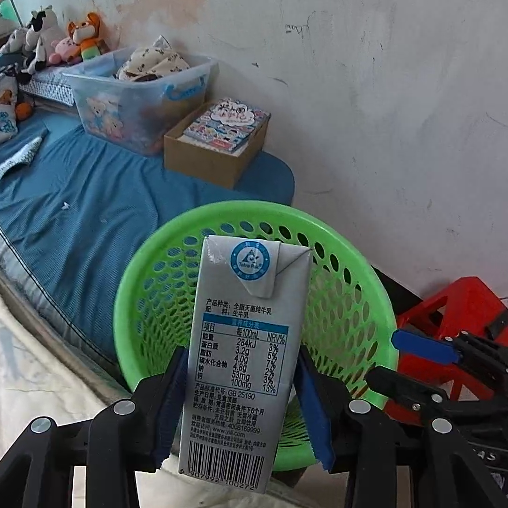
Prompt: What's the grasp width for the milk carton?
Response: 4.0 cm

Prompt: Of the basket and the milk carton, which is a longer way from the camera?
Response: the basket

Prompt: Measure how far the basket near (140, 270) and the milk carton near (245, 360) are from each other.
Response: 18.3 cm

